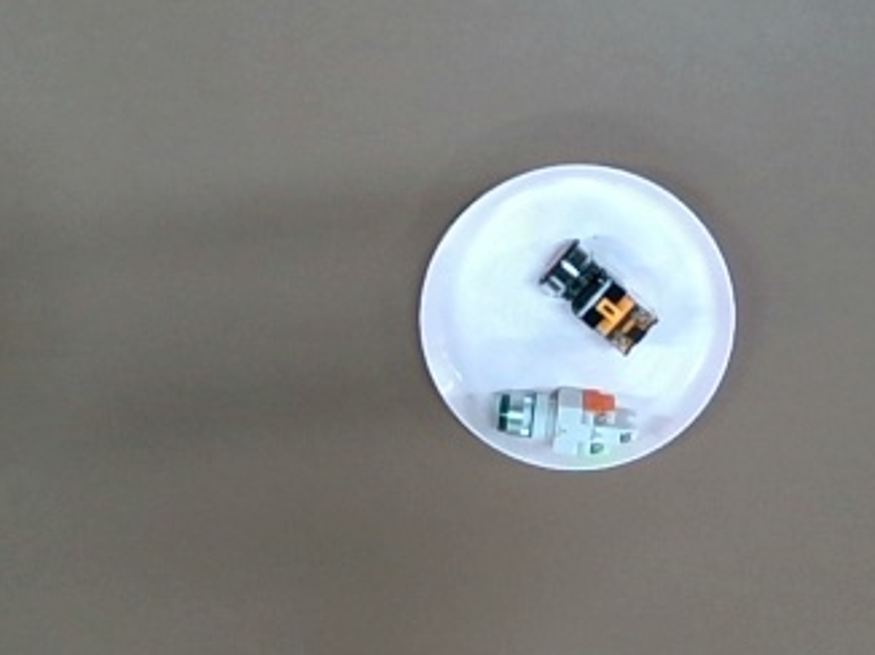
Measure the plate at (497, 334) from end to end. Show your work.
True span ≈ 18.5 cm
Edges: (420, 316), (734, 316)
Span in the image = 734 − 420 = 314 px
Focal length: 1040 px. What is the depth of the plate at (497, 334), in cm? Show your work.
Depth = focal length × true span / span in the image = 1040 × 18.5 / 314 = 61.3 cm
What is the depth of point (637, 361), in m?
0.62
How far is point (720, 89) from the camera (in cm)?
59.2
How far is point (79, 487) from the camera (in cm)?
66.6
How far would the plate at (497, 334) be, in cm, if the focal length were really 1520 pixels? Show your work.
Depth = focal length × true span / span in the image = 1520 × 18.5 / 314 = 89.6 cm
